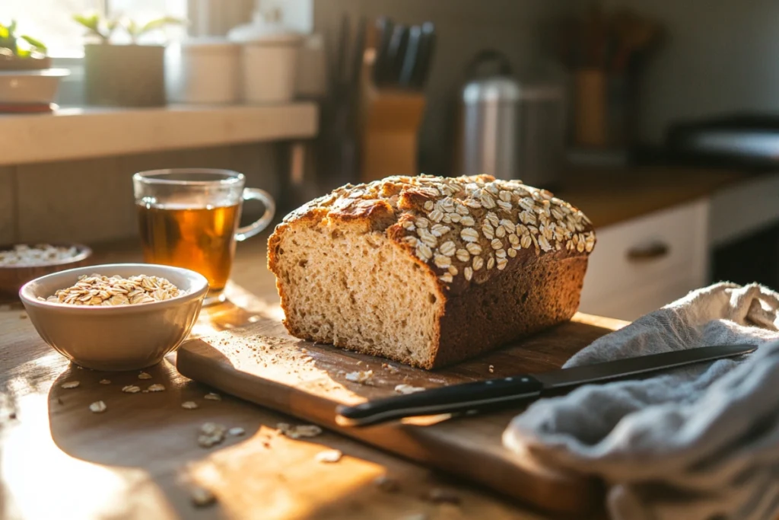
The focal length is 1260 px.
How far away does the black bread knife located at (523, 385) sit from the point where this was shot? 83.5 cm
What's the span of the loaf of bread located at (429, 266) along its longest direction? 23.7 cm
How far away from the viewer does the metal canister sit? 165.3 cm
